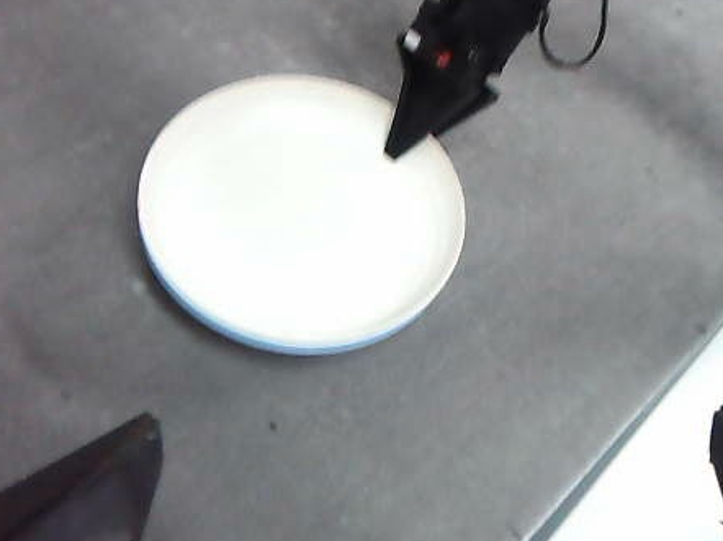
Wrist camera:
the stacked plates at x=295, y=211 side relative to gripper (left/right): left
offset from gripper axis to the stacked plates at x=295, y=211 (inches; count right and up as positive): -4, -3
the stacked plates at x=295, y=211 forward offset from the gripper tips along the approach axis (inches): 15
